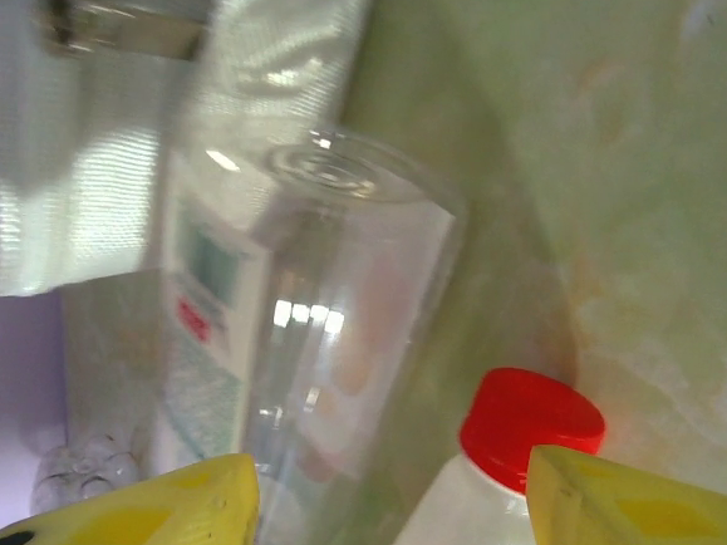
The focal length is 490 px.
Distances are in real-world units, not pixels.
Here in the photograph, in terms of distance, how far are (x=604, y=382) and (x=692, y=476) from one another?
0.027m

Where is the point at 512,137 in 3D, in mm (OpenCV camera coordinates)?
(38, -34, 122)

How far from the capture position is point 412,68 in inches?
5.48

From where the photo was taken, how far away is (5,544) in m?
0.063

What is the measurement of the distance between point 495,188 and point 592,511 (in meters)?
0.084

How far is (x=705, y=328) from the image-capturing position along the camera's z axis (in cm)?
9.9

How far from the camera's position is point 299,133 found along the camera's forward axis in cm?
14.7

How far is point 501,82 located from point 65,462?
0.350 meters

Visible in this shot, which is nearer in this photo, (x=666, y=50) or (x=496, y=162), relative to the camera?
(x=666, y=50)

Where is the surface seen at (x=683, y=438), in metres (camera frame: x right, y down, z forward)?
(0.071, 0.037, 0.104)

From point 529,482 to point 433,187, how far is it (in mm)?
82

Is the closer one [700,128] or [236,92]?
[700,128]

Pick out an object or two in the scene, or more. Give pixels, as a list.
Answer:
- clear bottle (340, 320)

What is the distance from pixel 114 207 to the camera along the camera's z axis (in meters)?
0.120

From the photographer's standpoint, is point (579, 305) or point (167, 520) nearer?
point (167, 520)

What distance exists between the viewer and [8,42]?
90mm

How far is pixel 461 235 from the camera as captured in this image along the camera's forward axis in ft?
0.449

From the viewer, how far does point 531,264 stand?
0.405 feet
